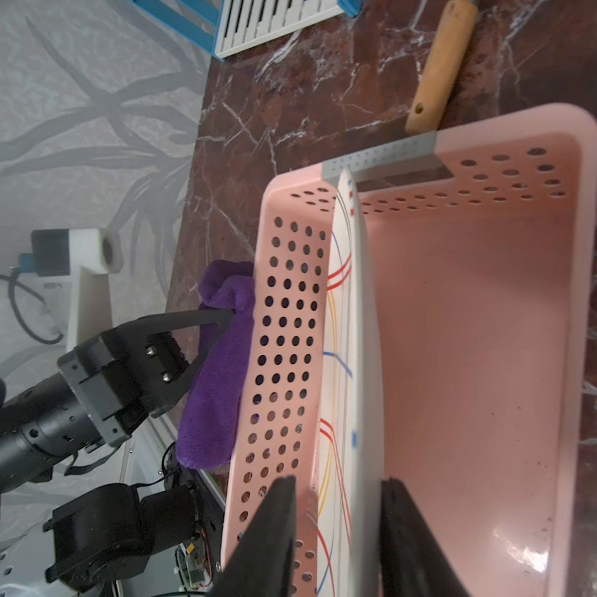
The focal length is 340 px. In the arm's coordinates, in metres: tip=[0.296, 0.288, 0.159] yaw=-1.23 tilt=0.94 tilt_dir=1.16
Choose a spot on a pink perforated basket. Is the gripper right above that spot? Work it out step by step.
Pink perforated basket: pixel (488, 311)
Spot straight below the gripper: (520, 417)
Gap right in the image ≈ -0.015 m
Gap up in the image ≈ 0.059 m
Image right, in the arm's axes = (cos(yaw), sin(yaw)) = (cos(-1.23), sin(-1.23)) = (0.334, -0.942)
Image up, in the arm's axes = (-sin(yaw), cos(yaw)) = (0.942, 0.334)
Move = gap right * image right + gap up * image up = -0.015 * (0.334, -0.942) + 0.059 * (0.942, 0.334) = (0.051, 0.034) m
Goal = tip + move = (0.296, 0.288) + (0.051, 0.034) = (0.347, 0.322) m
Distance to move = sqrt(0.051^2 + 0.034^2) = 0.061 m
Lined up (within 0.02 m)? 0.061 >= 0.02, so no
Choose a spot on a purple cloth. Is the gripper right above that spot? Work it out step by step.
Purple cloth: pixel (220, 372)
Spot straight below the gripper: (520, 417)
Gap right in the image ≈ -0.168 m
Gap up in the image ≈ 0.020 m
Image right, in the arm's axes = (cos(yaw), sin(yaw)) = (cos(-1.23), sin(-1.23)) = (0.334, -0.942)
Image up, in the arm's axes = (-sin(yaw), cos(yaw)) = (0.942, 0.334)
Move = gap right * image right + gap up * image up = -0.168 * (0.334, -0.942) + 0.020 * (0.942, 0.334) = (-0.037, 0.165) m
Goal = tip + move = (0.296, 0.288) + (-0.037, 0.165) = (0.259, 0.453) m
Distance to move = sqrt((-0.037)^2 + 0.165^2) = 0.169 m
Lined up (within 0.02 m)? 0.169 >= 0.02, so no
